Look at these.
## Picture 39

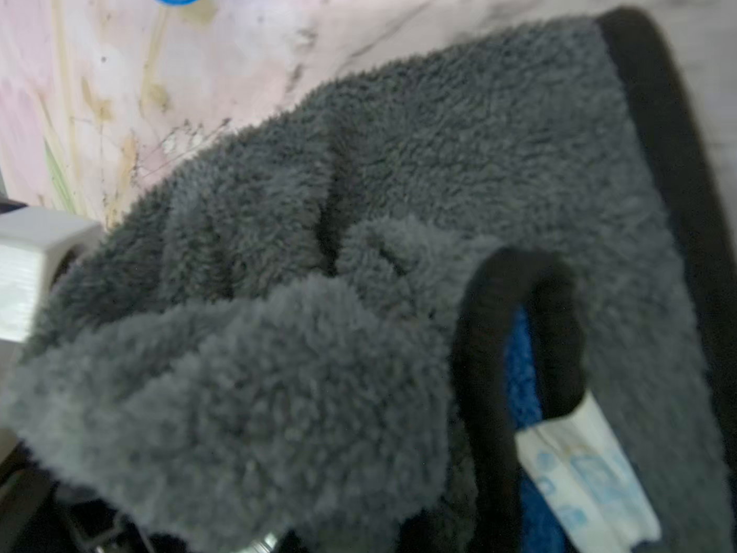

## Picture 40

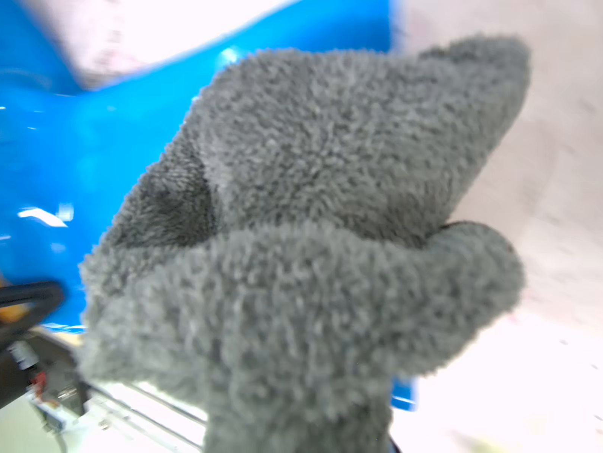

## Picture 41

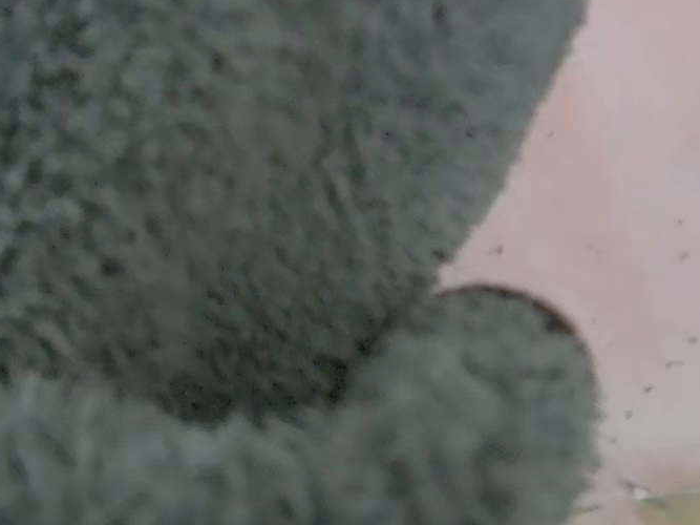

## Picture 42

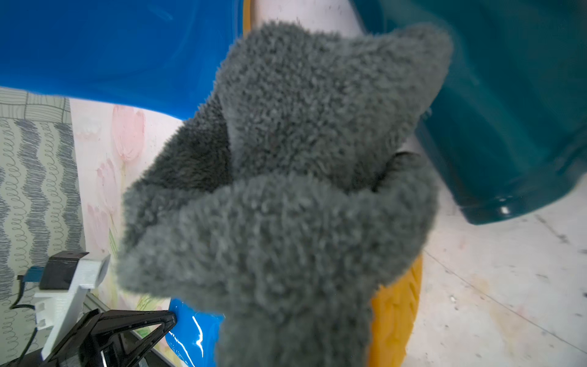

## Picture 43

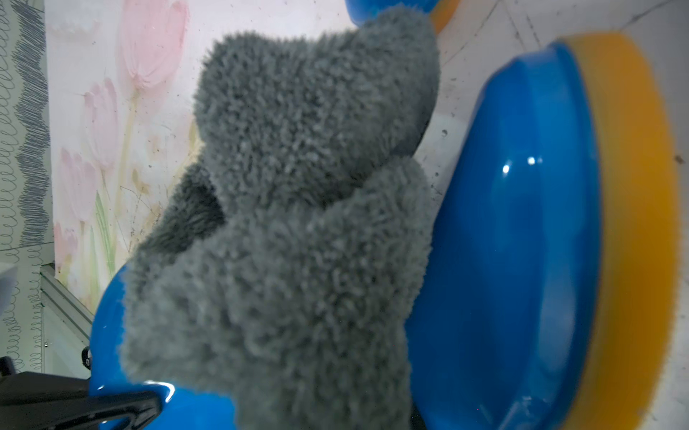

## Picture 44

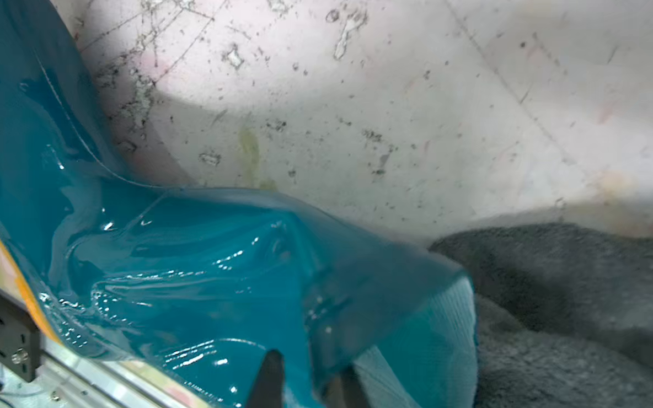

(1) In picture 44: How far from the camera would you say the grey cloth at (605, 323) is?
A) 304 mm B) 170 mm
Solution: B
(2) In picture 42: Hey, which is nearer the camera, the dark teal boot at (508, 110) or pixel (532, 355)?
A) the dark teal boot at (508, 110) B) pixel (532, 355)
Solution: A
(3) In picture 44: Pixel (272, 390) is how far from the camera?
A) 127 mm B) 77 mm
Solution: B
